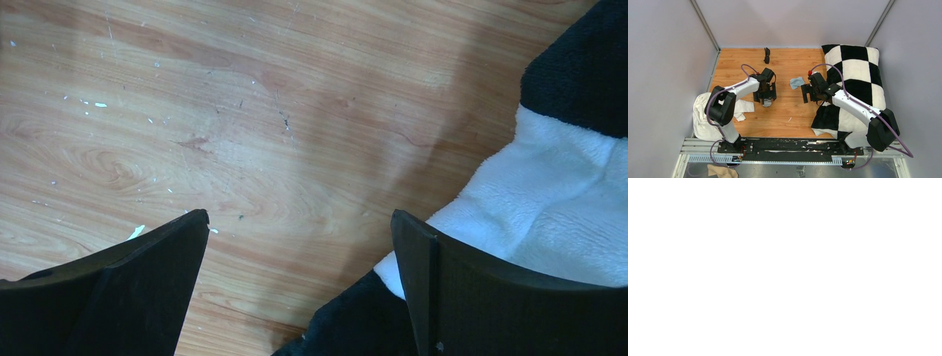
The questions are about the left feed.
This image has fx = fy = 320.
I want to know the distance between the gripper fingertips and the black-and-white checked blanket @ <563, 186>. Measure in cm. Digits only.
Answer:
12.2
